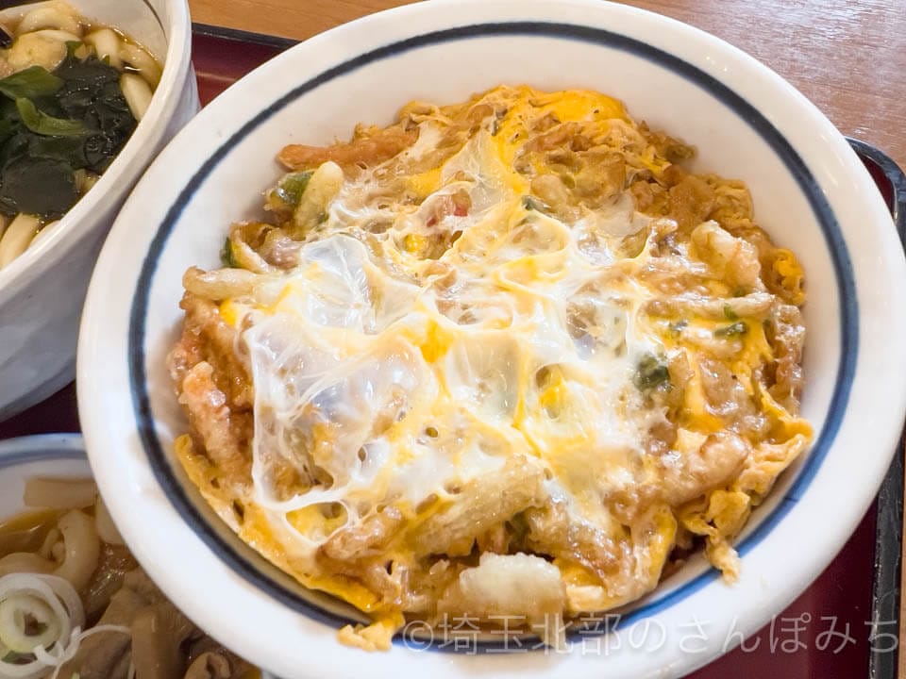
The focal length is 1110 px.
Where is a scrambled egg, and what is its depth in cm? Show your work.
Location: (497, 365)
Opposite edges: (191, 412), (799, 318)
Span in pixels = sqrt((799 - 191)^2 + (412 - 318)^2) = 615 px
Real span: about 13.4 cm
Distance = focal length * real span / span in pixels = 1110 * 13.4 / 615 = 24.2 cm
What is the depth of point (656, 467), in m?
0.231
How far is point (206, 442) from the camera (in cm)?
23.8
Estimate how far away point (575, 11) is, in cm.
28.5
